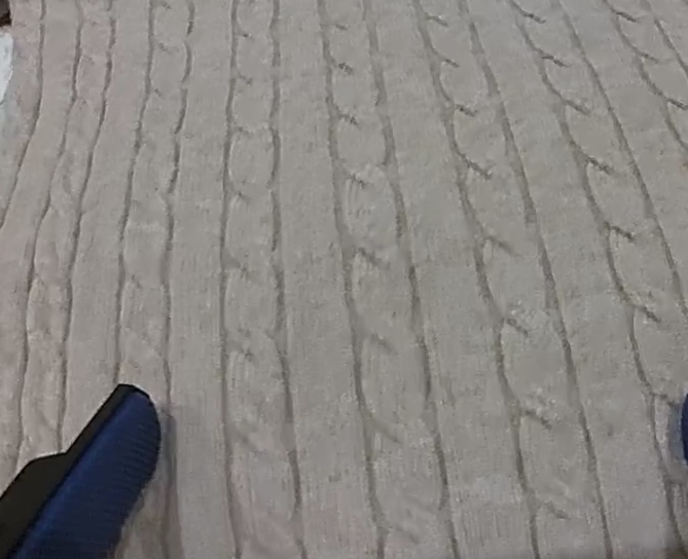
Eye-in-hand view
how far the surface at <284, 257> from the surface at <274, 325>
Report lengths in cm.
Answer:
~1.6 cm
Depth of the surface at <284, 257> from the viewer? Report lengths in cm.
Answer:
Roughly 13.1 cm from the viewpoint.
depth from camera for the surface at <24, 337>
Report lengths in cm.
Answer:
Roughly 12.9 cm.
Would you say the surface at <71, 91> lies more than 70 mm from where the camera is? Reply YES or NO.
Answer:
YES
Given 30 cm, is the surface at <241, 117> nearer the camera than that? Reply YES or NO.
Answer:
YES
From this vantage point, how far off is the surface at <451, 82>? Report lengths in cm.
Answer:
That's 14.7 cm.
